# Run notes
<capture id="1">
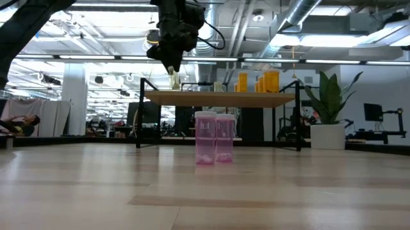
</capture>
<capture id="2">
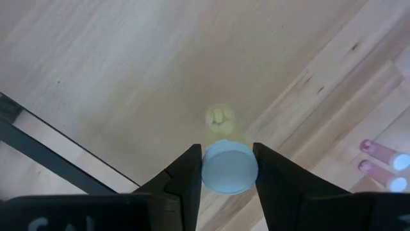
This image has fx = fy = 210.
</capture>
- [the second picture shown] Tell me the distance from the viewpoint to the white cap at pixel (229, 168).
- ~9.1cm
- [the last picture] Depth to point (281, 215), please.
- ~7.3cm
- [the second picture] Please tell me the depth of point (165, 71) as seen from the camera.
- ~14.8cm
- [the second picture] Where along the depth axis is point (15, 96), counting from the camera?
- ~14.2cm
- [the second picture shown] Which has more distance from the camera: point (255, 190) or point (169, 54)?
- point (255, 190)
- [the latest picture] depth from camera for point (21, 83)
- ~14.0cm
